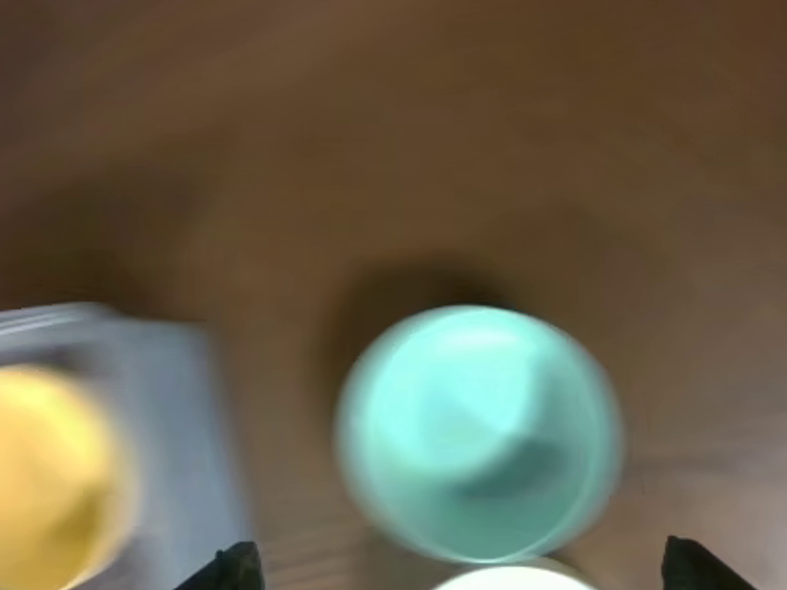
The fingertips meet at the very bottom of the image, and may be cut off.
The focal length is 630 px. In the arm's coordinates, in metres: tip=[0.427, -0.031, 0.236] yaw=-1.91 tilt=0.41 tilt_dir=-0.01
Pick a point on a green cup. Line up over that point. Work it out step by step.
Green cup: at (478, 409)
Spot straight below the gripper: (514, 394)
Gap right in the picture ~ -0.019 m
Gap up in the picture ~ -0.009 m
Picture right, in the arm's axes = (cos(yaw), sin(yaw)) = (cos(-1.91), sin(-1.91)) = (-0.333, -0.943)
Picture up, in the arm's axes = (-sin(yaw), cos(yaw)) = (0.943, -0.333)
Move = gap right * picture right + gap up * picture up = -0.019 * (-0.333, -0.943) + (-0.009) * (0.943, -0.333) = (-0.002, 0.021) m
New position = tip + move = (0.427, -0.031) + (-0.002, 0.021) = (0.425, -0.010) m
Length of the move = sqrt((-0.002)**2 + 0.021**2) = 0.021 m
Lined up before the move (within 0.02 m)? 0.021 >= 0.02, so no
